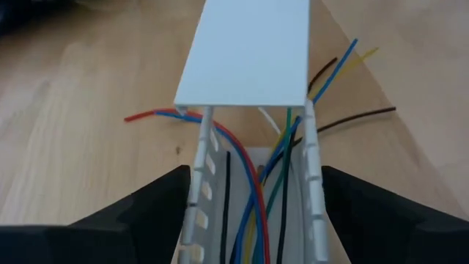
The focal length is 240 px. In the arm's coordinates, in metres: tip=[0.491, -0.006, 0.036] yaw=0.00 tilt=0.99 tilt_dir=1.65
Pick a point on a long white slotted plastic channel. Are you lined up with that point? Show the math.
Long white slotted plastic channel: at (253, 155)
Spot straight below the gripper: (260, 195)
Offset right in the image ≈ -0.003 m
Offset up in the image ≈ 0.028 m
Image right, in the arm's axes = (cos(yaw), sin(yaw)) = (cos(0.00), sin(0.00)) = (1.000, 0.000)
Image up, in the arm's axes = (-sin(yaw), cos(yaw)) = (0.000, 1.000)
Move = offset right × image right + offset up × image up = -0.003 × (1.000, 0.000) + 0.028 × (0.000, 1.000) = (-0.003, 0.028) m
Goal = tip + move = (0.491, -0.006) + (-0.003, 0.028) = (0.488, 0.022) m
Length of the move = √((-0.003)² + 0.028²) = 0.028 m
Lined up (within 0.02 m)? 0.028 ≥ 0.02, so no
